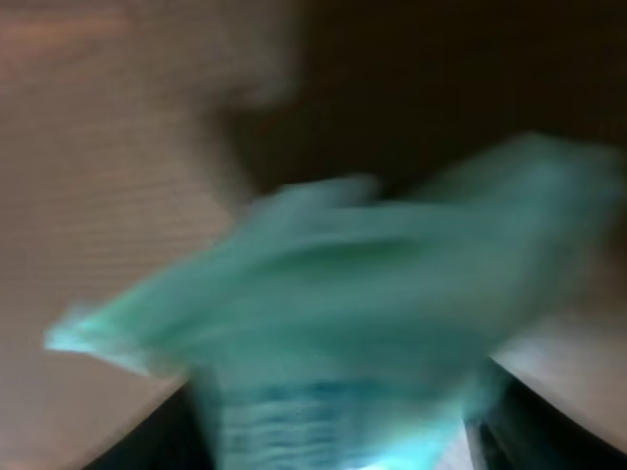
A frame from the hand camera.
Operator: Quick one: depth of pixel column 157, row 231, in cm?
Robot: 11.2
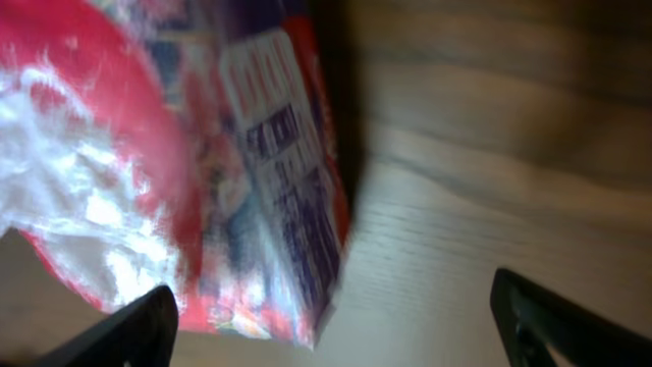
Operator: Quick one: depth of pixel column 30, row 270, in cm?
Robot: 26.5
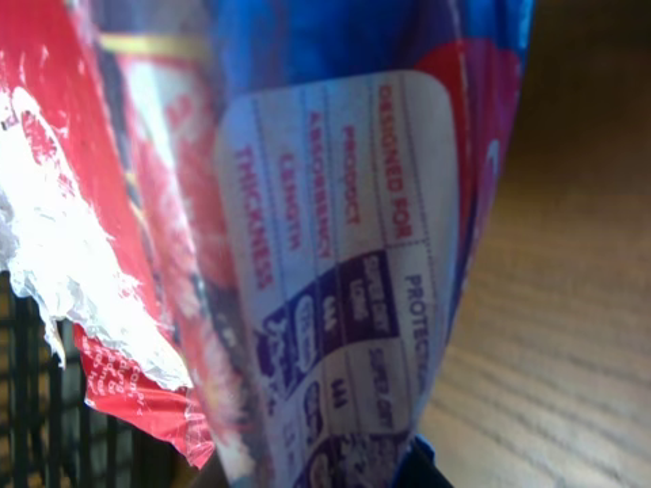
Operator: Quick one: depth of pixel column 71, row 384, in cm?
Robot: 32.6
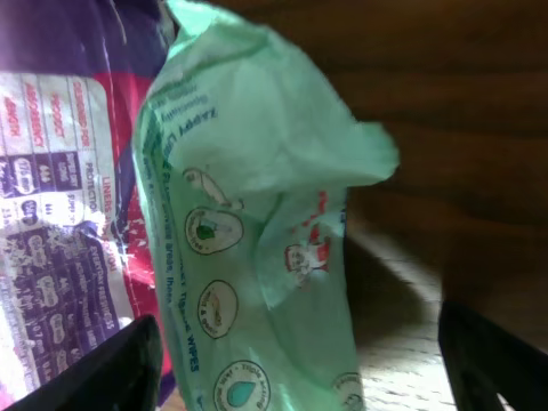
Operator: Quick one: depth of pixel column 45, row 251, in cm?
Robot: 8.5
